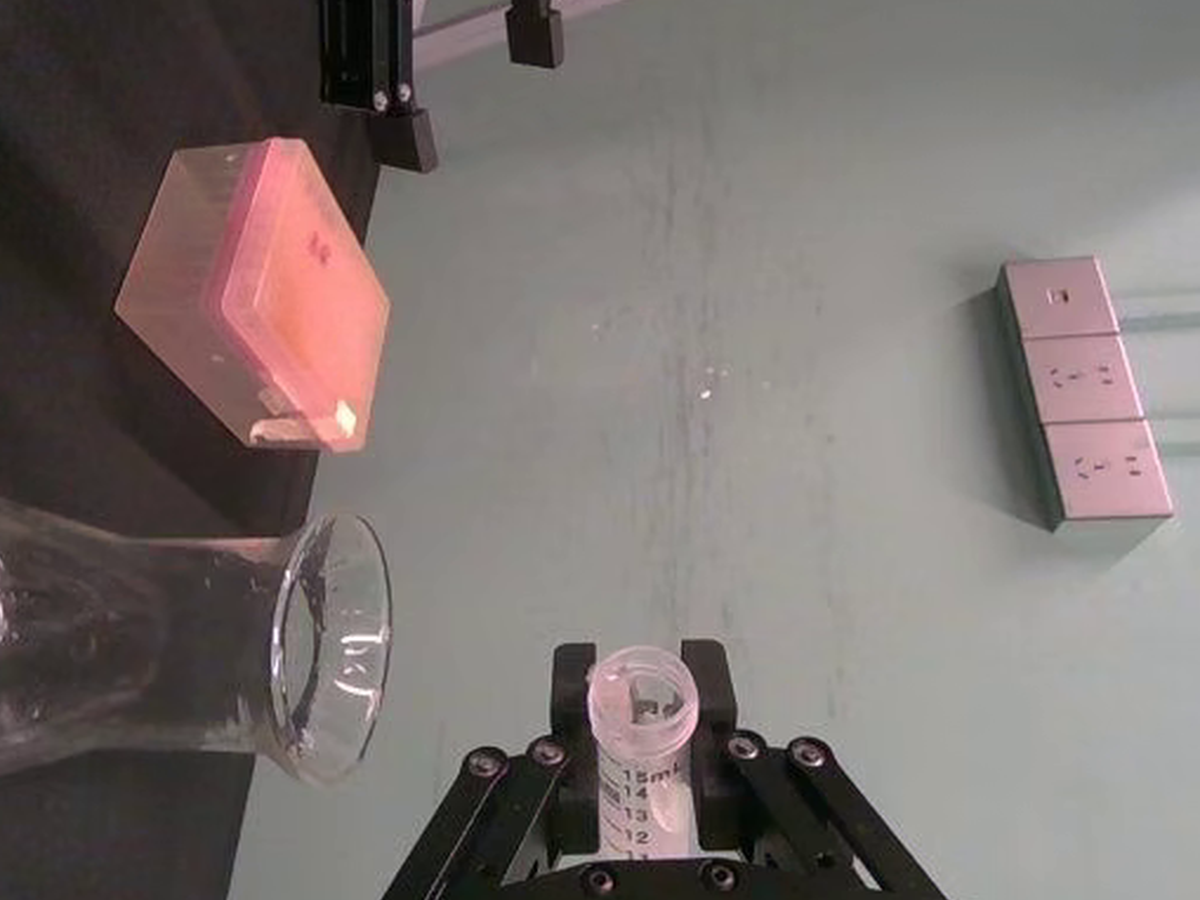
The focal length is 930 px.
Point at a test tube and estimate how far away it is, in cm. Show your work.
Location: (644, 703)
Opposite edges: (600, 752), (687, 752)
Span in the image = 687 - 600 = 87 px
True span ~ 1.3 cm
Distance = focal length * true span / span in the image = 930 * 1.3 / 87 = 13.9 cm
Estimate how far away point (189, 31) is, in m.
0.39
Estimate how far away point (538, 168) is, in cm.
105.2
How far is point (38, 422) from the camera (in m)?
0.30
